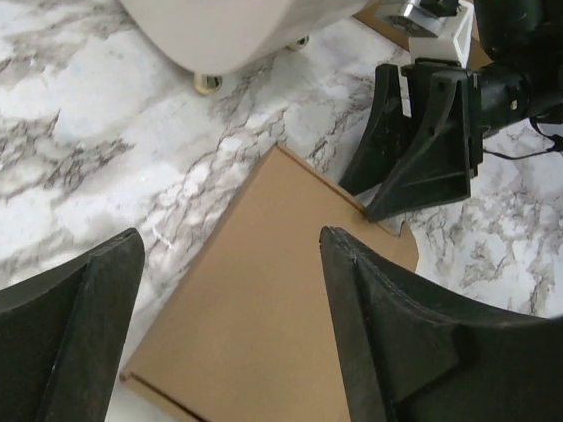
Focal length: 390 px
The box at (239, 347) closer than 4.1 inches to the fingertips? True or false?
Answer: false
